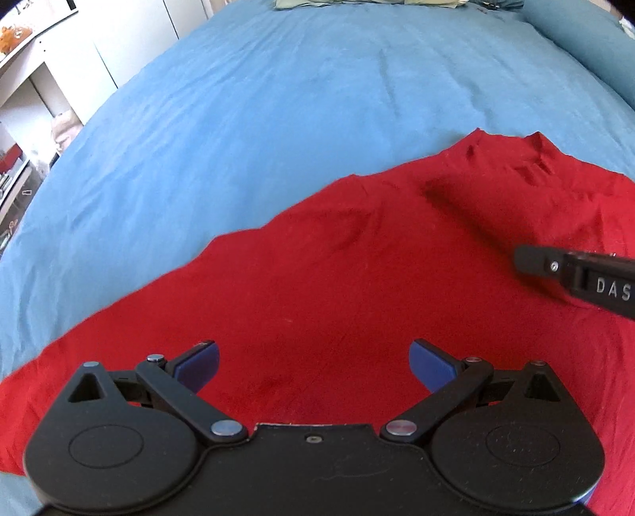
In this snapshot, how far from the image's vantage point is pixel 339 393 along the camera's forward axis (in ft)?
0.497

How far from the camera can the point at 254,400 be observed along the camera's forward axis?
156mm

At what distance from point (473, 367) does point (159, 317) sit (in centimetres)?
19.4

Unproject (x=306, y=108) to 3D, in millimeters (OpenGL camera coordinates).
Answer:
(-10, 185, -292)

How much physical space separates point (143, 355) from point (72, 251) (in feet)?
0.569

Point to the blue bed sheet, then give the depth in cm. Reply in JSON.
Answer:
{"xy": [237, 118], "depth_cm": 29.9}

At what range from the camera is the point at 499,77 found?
31.0 centimetres

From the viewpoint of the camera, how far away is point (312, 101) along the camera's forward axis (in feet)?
0.979

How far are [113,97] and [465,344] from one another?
0.714 m

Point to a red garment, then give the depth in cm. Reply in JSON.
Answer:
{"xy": [357, 270], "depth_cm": 18.5}

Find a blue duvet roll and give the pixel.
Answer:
(587, 47)

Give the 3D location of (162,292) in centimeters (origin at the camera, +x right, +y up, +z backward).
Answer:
(-11.3, -1.3, -19.9)

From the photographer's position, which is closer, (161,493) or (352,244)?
(161,493)

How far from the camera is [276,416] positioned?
150 millimetres

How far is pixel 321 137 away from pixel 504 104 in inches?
9.72

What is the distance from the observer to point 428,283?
0.173 meters

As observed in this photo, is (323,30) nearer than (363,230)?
No

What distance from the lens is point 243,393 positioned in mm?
158

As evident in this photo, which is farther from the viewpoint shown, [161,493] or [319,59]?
[319,59]

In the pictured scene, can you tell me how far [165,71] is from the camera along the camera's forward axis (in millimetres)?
453
